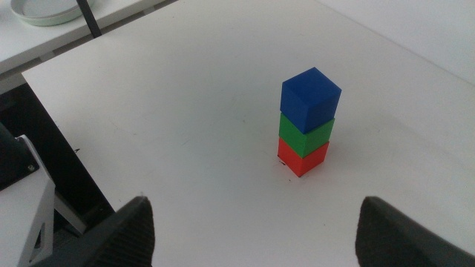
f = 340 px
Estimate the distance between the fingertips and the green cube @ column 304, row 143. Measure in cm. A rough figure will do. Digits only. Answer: 32
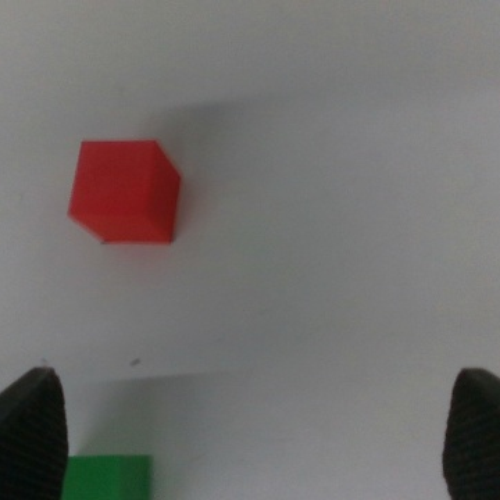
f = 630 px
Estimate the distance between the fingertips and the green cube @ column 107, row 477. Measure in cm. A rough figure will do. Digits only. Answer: 23
